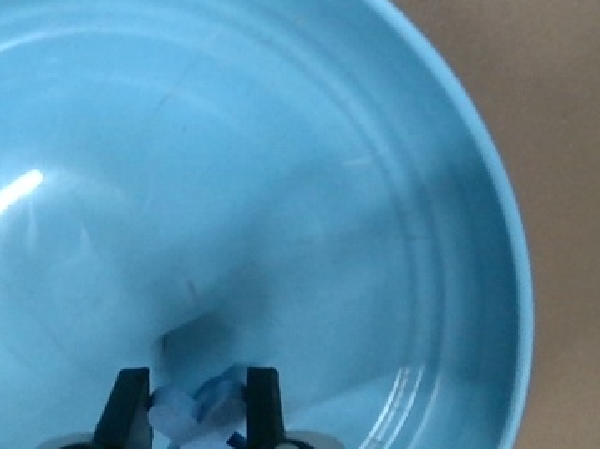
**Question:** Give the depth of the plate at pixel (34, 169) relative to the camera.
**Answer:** 0.153 meters

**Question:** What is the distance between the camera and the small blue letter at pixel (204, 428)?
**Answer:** 0.149 meters

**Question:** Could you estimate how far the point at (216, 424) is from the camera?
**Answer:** 0.150 meters

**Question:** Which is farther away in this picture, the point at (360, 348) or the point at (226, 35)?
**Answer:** the point at (360, 348)

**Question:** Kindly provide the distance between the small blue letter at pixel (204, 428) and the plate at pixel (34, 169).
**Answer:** 0.074 meters

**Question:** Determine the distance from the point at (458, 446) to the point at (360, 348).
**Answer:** 0.031 meters

